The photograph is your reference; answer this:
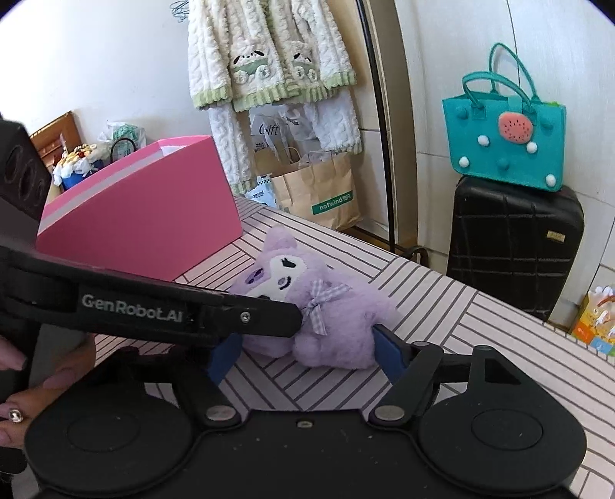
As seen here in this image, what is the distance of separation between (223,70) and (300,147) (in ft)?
2.53

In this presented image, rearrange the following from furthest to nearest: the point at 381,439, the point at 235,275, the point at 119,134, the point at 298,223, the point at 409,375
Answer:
the point at 119,134, the point at 298,223, the point at 235,275, the point at 409,375, the point at 381,439

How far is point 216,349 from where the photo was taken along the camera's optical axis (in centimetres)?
10.8

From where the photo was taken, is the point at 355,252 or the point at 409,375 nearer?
the point at 409,375

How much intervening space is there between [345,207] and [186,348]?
1.08m

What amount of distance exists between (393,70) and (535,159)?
26.96 inches

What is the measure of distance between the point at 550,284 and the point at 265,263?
2.329 feet

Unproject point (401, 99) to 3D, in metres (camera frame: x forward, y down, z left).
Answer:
(0.942, -0.662, -0.382)

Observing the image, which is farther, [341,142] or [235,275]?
[341,142]

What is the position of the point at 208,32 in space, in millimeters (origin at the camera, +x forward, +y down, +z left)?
(614, -715, 292)

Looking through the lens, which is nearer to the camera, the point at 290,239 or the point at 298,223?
the point at 290,239

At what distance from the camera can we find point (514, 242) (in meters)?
0.54

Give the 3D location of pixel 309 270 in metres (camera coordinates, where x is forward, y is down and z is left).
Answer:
(0.170, 0.002, -0.003)

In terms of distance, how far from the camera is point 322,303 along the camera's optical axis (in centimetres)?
15.3

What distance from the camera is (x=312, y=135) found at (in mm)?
1302

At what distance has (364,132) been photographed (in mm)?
1076

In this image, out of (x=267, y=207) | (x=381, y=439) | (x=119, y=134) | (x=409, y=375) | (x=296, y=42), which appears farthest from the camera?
(x=119, y=134)

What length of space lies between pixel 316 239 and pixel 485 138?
537mm

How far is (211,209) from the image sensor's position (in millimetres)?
260

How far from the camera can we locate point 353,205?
3.792ft

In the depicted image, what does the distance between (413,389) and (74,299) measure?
9.9 centimetres

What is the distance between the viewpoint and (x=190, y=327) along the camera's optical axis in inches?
3.56

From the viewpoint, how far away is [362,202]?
51.20 inches
